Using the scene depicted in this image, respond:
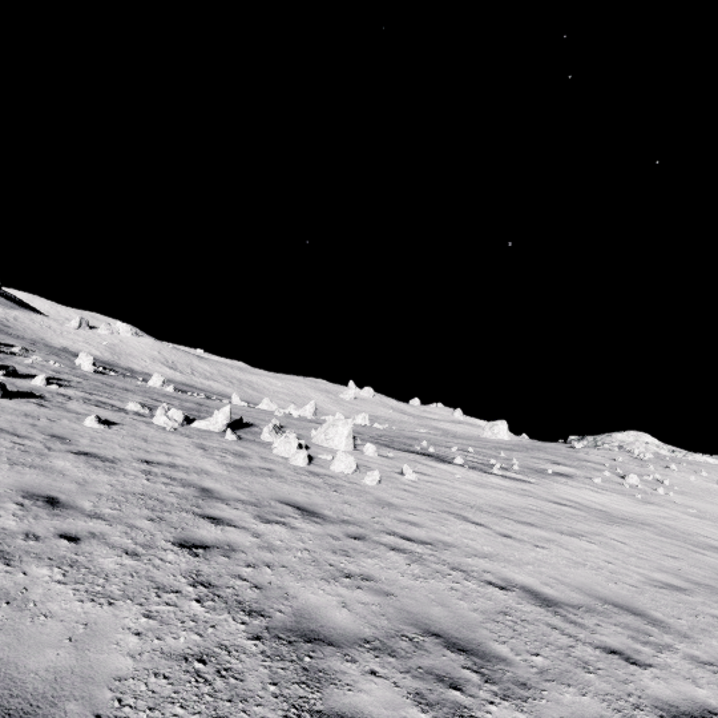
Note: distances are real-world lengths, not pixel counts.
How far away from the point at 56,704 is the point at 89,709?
21 centimetres

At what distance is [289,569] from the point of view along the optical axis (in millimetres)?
5448

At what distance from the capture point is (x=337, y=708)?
10.8 ft

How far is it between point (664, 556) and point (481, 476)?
246 inches

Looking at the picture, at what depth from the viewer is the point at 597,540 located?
36.3 feet

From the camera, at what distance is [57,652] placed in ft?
10.3

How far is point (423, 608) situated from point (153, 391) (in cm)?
2375

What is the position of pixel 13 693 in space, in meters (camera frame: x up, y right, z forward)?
(-2.23, -2.29, 2.68)

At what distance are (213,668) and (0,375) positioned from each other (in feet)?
60.6

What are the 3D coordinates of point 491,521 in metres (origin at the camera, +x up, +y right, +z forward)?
(-4.04, 3.23, 10.39)

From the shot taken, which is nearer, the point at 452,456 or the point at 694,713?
the point at 694,713

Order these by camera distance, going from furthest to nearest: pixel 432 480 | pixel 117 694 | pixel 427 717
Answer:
1. pixel 432 480
2. pixel 427 717
3. pixel 117 694

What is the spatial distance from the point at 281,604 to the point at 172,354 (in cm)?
8110

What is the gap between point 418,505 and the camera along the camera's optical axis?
10316 millimetres

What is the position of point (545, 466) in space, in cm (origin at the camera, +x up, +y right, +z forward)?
(-587, 1003, 2300)

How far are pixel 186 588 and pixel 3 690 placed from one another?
184 centimetres

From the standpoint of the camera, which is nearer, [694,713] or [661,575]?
[694,713]

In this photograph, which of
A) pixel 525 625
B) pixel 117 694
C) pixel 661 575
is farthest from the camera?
pixel 661 575

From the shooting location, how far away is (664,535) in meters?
13.8

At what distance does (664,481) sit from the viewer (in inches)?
947

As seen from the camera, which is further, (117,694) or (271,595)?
(271,595)

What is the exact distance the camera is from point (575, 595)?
7010 millimetres

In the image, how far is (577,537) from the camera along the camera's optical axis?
10.8 meters
